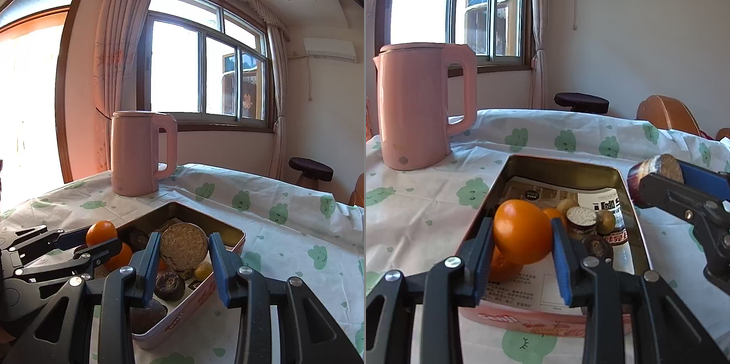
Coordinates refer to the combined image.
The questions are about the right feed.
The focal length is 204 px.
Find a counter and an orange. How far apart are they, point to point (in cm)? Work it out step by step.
Counter: pixel (395, 207), depth: about 22.2 cm
Orange: pixel (521, 234), depth: about 10.0 cm
Difference across the image: about 16.3 cm
Depth difference = 22.2 - 10.0 = 12.2 cm
Total distance = sqrt(difference across the image^2 + depth difference^2) = sqrt(16.3^2 + 12.2^2) = 20.4 cm
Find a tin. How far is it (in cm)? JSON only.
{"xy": [563, 162], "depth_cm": 26.4}
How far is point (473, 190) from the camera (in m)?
0.27
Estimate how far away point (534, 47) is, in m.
2.01
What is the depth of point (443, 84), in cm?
30.5
